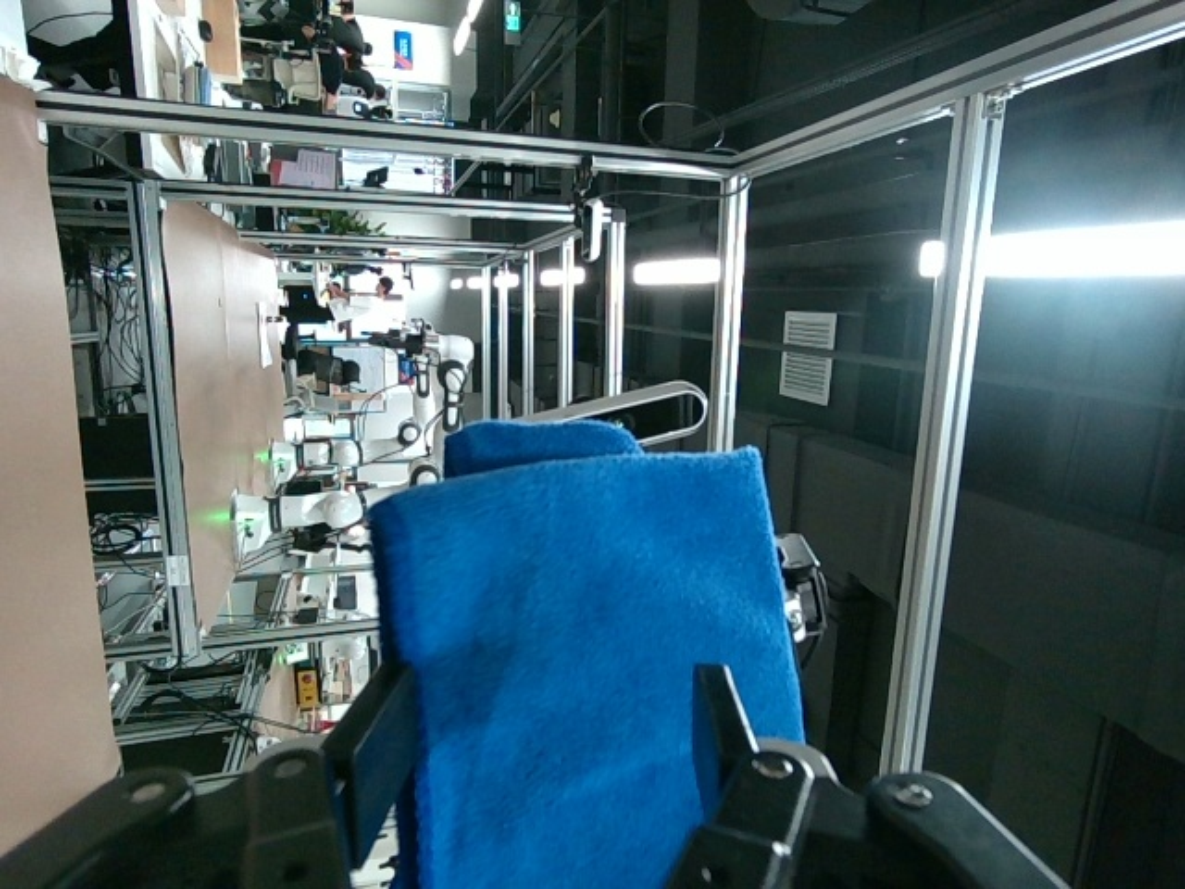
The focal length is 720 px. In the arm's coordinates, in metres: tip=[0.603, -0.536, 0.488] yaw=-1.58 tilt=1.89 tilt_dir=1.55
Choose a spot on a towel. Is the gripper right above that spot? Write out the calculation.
Towel: at (595, 630)
Going straight down, the gripper lands: left of the image
Offset right in the image ≈ 0.004 m
Offset up in the image ≈ -0.023 m
Image right, in the arm's axes = (cos(yaw), sin(yaw)) = (cos(-1.58), sin(-1.58)) = (-0.009, -1.000)
Image up, in the arm's axes = (-sin(yaw), cos(yaw)) = (1.000, -0.009)
Move = offset right * image right + offset up * image up = 0.004 * (-0.009, -1.000) + (-0.023) * (1.000, -0.009) = (-0.023, -0.004) m
New position = tip + move = (0.603, -0.536) + (-0.023, -0.004) = (0.580, -0.540) m
Length of the move = sqrt((-0.023)^2 + (-0.004)^2) = 0.023 m
Lined up (within 0.02 m)? 0.023 >= 0.02, so no
